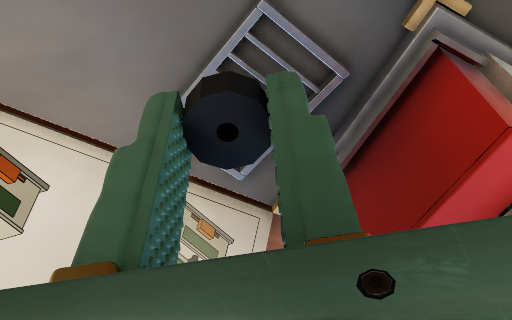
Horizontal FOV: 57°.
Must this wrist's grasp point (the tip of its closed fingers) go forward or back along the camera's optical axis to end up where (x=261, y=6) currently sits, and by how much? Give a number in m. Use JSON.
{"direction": "forward", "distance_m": 0.078}

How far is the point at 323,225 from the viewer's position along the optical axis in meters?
0.087

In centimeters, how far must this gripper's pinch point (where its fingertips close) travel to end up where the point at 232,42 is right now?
9.8

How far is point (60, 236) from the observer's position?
0.263 metres

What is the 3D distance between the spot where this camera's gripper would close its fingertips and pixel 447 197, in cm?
9.9

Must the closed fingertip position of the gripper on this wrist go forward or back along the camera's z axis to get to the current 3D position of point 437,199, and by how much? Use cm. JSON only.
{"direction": "forward", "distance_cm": 4.3}

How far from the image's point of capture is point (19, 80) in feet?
0.838

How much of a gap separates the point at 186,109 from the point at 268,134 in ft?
0.084

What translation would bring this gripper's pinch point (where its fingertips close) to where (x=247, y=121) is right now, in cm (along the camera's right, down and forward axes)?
(0.6, 0.5, -1.3)

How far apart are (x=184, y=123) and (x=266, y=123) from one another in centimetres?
2.4

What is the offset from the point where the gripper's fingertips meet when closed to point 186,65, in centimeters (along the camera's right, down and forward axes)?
(-2.8, -3.4, 10.1)

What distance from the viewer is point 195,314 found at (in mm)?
60

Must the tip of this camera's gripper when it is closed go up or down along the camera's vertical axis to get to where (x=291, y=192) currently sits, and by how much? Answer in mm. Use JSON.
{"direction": "down", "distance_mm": 23}

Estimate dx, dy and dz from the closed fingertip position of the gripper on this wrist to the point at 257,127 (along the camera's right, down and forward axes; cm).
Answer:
(0.9, 0.7, -1.2)

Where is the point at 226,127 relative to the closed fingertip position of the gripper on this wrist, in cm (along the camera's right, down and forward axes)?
(0.0, 0.6, -0.2)

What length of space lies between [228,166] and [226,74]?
0.094ft

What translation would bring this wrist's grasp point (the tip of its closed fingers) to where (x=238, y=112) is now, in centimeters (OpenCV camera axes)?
(0.4, 0.3, -1.5)

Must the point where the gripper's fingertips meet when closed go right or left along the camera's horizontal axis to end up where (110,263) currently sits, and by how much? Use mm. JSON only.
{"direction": "left", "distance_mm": 17}

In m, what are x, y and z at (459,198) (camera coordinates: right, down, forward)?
(0.082, 0.015, 0.188)

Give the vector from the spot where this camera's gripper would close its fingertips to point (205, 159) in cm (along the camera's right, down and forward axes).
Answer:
(-0.7, 1.6, -0.5)
